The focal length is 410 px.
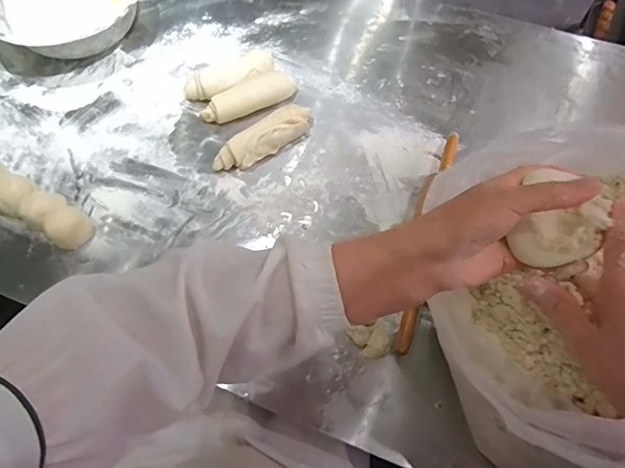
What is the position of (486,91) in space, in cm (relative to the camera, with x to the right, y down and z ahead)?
(29.9, -24.4, 70.0)

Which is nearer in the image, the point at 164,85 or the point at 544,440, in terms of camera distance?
the point at 544,440

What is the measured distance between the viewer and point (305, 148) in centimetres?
64.9

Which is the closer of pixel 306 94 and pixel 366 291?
pixel 366 291

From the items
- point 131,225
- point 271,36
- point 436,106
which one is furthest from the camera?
point 271,36

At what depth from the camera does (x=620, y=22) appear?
4.497ft

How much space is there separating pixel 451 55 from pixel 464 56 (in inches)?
0.90

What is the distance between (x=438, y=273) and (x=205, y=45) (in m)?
0.665

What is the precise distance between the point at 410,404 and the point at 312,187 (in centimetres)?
32.8

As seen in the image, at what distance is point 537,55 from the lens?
28.93 inches

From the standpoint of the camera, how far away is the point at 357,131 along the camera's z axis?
2.190 feet

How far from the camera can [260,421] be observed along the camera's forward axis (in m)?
0.574

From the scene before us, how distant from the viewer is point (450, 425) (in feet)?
1.567

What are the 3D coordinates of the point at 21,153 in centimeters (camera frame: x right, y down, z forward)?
(-46.9, -12.9, 66.0)

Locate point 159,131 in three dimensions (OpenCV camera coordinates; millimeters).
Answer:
(-251, -168, 671)

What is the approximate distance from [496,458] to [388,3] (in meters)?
0.764

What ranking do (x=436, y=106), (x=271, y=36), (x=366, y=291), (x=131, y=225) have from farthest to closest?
1. (x=271, y=36)
2. (x=436, y=106)
3. (x=131, y=225)
4. (x=366, y=291)

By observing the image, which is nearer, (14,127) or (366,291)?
(366,291)

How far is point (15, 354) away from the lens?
0.234 m

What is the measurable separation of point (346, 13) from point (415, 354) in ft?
2.103

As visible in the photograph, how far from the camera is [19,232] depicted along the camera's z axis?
60.0 cm

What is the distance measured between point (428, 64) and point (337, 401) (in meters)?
0.572

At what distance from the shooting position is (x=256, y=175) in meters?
0.630
